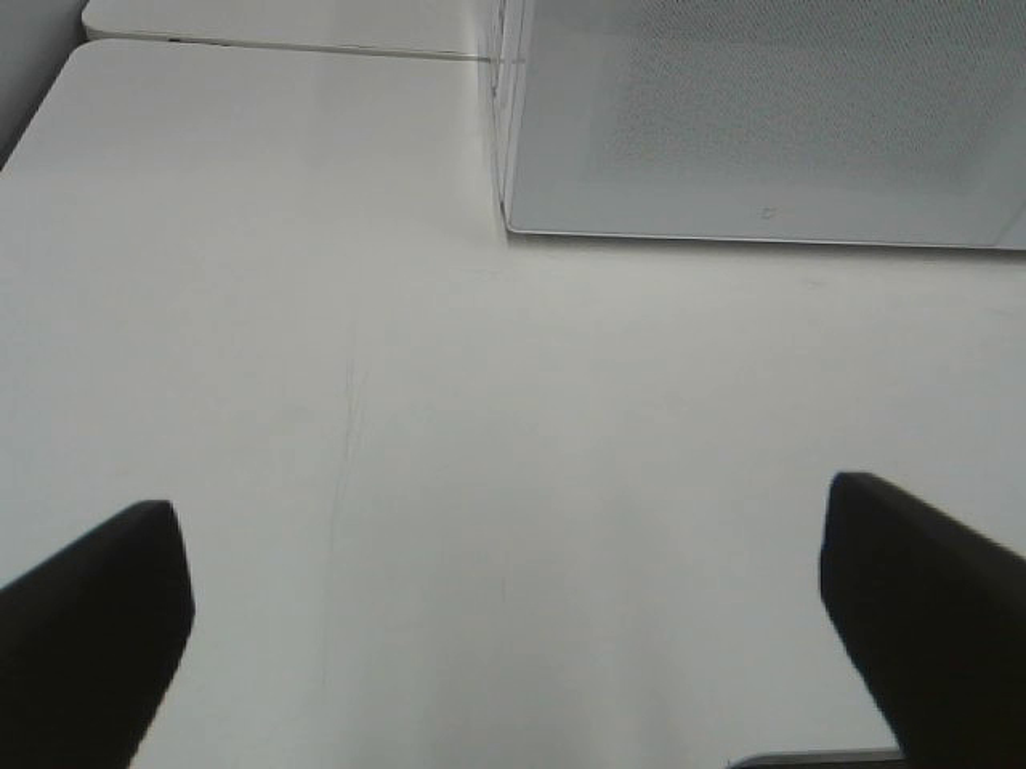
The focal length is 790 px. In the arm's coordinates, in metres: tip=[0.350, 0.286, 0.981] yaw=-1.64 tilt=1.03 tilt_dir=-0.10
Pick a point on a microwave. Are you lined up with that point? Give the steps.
Microwave: at (771, 119)
Going straight down, the gripper lands: below the image
Gap right in the image ≈ 0.163 m
Gap up in the image ≈ 0.333 m
Image right, in the arm's axes = (cos(yaw), sin(yaw)) = (cos(-1.64), sin(-1.64)) = (-0.069, -0.998)
Image up, in the arm's axes = (-sin(yaw), cos(yaw)) = (0.998, -0.069)
Move = gap right × image right + gap up × image up = 0.163 × (-0.069, -0.998) + 0.333 × (0.998, -0.069) = (0.321, -0.186) m
Goal = tip + move = (0.350, 0.286) + (0.321, -0.186) = (0.671, 0.100) m
Length of the move = √(0.321² + (-0.186)²) = 0.371 m
Lined up (within 0.02 m)? 0.371 ≥ 0.02, so no
